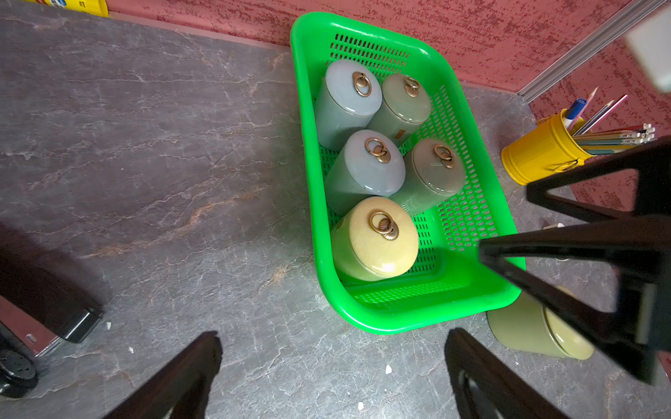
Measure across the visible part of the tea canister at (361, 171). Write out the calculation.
Real size ≈ 6.5 cm
Endpoints: (348, 139), (371, 195)
Size in the image = √((371 − 348)² + (195 − 139)²) = 61 px
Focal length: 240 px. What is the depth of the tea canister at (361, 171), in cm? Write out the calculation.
Depth = focal length × real size / size in the image = 240 × 6.5 / 61 = 25.6 cm
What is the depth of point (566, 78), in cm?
62.1
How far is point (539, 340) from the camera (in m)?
0.294
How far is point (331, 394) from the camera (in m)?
0.254
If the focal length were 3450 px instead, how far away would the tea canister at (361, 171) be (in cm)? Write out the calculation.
Depth = focal length × real size / size in the image = 3450 × 6.5 / 61 = 367.6 cm
